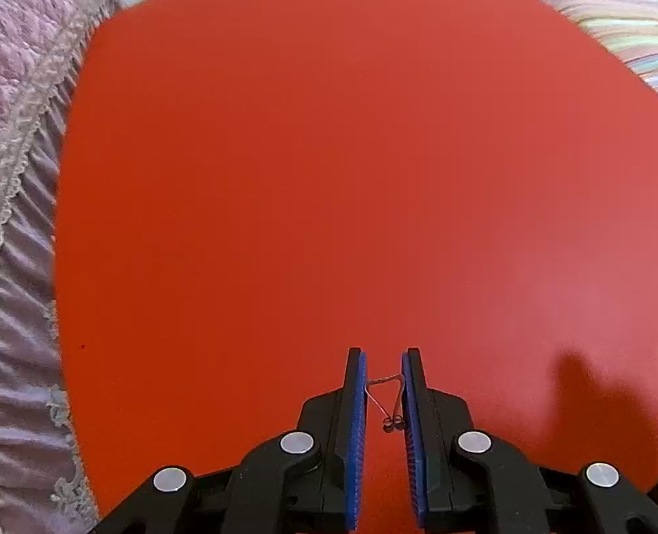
> What's the camera depth reading for pixel (137,230)? (Unit: mm)
Around 264 millimeters.
> Quick one: the red table @ (345,145) or pixel (297,59), which is farther out from the camera?
Pixel (297,59).
